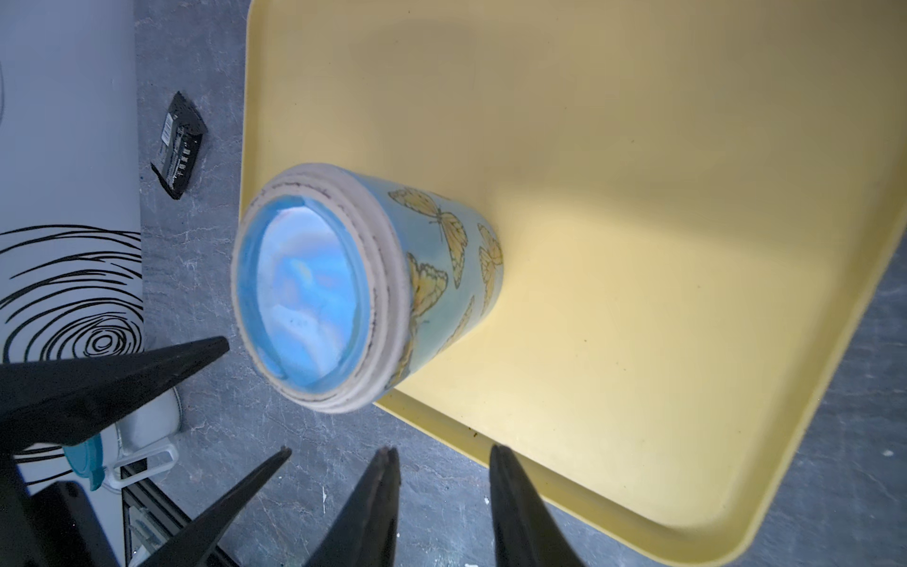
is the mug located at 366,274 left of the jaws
yes

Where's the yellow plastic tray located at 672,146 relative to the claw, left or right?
right

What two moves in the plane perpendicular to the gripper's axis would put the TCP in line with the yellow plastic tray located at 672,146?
11.0 cm to the right; 7.4 cm up

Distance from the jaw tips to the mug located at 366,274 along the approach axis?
2.4 cm

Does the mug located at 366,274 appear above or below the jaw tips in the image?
above

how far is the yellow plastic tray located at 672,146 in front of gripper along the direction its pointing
9.8 cm

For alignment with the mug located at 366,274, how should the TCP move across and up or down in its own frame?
2.2 cm to the left; 4.7 cm up

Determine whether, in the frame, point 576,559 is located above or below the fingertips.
below

